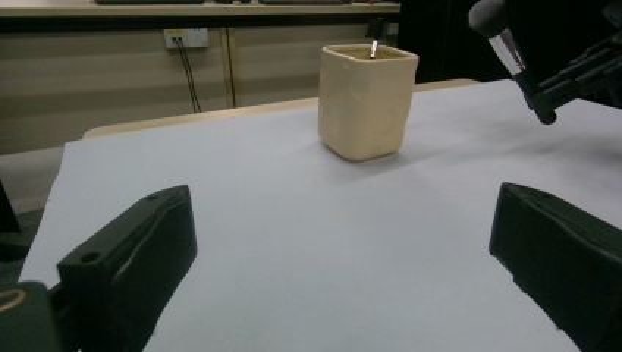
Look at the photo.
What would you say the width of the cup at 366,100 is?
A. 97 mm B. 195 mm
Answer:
A. 97 mm
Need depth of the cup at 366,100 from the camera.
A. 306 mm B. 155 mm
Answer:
A. 306 mm
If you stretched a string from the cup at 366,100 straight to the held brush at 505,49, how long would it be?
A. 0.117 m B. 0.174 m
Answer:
B. 0.174 m
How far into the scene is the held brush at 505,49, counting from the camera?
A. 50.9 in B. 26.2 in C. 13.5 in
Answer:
C. 13.5 in
